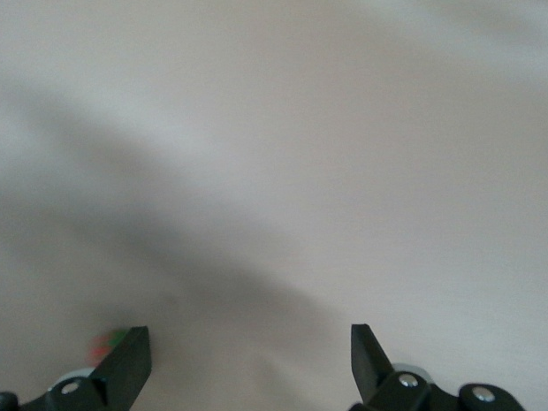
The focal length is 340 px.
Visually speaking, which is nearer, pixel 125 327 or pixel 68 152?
pixel 125 327

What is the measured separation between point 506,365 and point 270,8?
1.013 ft

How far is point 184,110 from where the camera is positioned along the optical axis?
10.69 inches

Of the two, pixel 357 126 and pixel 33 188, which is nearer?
pixel 357 126

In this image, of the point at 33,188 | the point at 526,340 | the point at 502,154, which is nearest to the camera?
the point at 526,340

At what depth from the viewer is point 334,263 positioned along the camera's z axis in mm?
235

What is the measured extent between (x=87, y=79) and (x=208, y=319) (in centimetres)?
22.5

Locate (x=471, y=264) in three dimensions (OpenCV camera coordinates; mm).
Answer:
(131, 39, 225)

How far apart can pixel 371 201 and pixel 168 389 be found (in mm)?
191

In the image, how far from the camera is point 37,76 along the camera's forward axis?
295 mm

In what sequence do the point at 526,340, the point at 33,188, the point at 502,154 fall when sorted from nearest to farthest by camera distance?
the point at 526,340 → the point at 502,154 → the point at 33,188

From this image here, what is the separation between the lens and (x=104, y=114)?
280 millimetres

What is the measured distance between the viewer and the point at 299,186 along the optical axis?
0.816 ft

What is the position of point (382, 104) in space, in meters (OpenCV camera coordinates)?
(0.080, -0.075, 0.252)

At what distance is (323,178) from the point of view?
0.812 ft

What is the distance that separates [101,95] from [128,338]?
226 millimetres

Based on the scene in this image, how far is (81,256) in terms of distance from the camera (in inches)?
10.14

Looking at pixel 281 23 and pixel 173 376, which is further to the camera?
pixel 281 23

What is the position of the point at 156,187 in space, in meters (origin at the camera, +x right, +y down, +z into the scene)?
(-0.090, -0.014, 0.261)

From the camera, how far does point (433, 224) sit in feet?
0.760

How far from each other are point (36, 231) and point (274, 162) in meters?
0.195

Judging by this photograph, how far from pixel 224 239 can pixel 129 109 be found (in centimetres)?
13.6

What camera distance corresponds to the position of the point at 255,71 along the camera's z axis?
0.271 meters
